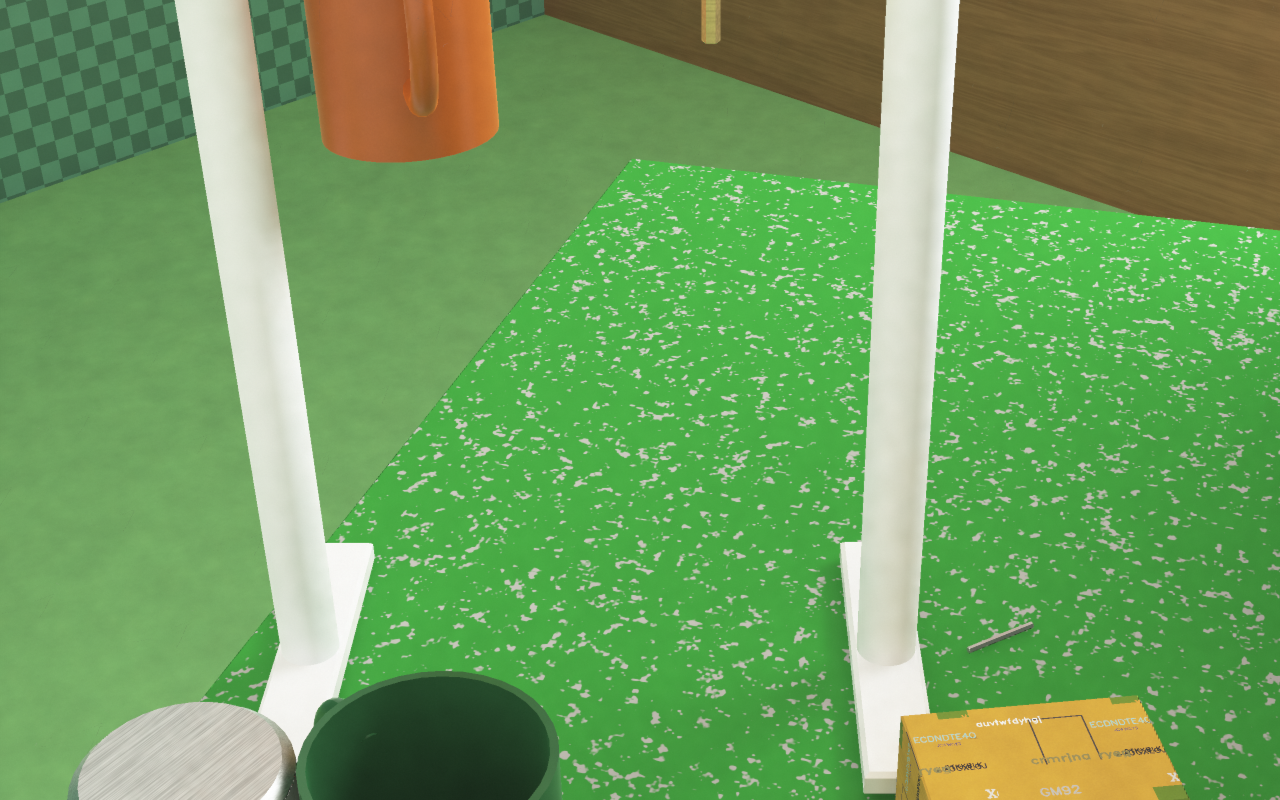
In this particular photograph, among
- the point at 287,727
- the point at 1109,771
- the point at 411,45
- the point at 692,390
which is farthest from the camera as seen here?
the point at 692,390

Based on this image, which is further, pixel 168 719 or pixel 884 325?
pixel 884 325

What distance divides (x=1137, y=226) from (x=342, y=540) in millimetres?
567

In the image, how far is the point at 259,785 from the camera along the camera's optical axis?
1.947ft

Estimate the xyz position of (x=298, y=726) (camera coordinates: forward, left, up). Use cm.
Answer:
(76.4, 14.3, -13.6)

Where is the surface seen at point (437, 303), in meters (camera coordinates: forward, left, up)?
(2.947, 0.326, 0.156)

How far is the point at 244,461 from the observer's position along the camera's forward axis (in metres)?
2.563

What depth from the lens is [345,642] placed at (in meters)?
0.813

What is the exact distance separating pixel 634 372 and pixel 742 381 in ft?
0.201

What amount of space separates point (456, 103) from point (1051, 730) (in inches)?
12.82

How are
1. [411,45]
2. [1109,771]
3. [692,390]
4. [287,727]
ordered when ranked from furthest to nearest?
1. [692,390]
2. [287,727]
3. [1109,771]
4. [411,45]

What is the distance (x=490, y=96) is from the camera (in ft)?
2.264

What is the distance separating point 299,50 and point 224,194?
3.092m

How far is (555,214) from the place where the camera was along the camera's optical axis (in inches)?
126.67

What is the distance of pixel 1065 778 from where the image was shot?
0.673 meters

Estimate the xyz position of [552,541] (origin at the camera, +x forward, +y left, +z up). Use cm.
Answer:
(89.2, 4.3, -6.9)

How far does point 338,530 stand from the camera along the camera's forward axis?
90.5cm

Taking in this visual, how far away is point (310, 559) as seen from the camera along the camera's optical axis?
77.1 cm

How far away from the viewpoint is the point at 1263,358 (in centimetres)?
102.4

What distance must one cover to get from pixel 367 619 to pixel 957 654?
0.882 feet

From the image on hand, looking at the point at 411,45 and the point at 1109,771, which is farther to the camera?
the point at 1109,771

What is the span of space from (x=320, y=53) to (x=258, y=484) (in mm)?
186
